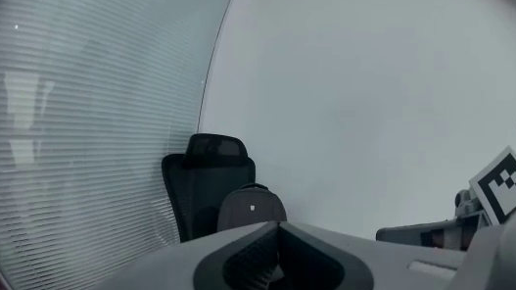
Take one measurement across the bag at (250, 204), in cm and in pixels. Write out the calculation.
Real span ≈ 29.8 cm
Edge pixels: (220, 209), (280, 200)
Span in pixels = √((280 − 220)² + (209 − 200)²) = 61 px
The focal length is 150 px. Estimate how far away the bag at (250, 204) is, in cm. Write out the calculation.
Depth = focal length × real span ÷ span in pixels = 150 × 29.8 ÷ 61 = 73.3 cm
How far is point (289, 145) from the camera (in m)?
0.837
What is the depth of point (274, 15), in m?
0.738
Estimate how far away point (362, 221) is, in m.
0.729
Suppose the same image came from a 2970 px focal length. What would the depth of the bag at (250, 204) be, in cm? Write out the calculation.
Depth = focal length × real span ÷ span in pixels = 2970 × 29.8 ÷ 61 = 1450.9 cm
